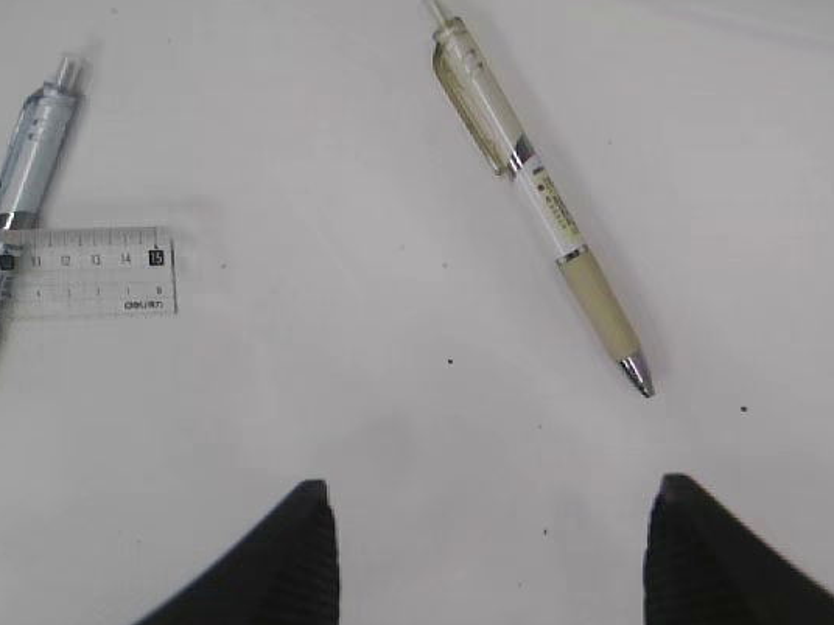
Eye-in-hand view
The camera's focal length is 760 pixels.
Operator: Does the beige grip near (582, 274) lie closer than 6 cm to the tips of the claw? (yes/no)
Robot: No
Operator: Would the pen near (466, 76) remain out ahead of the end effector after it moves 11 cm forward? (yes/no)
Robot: Yes
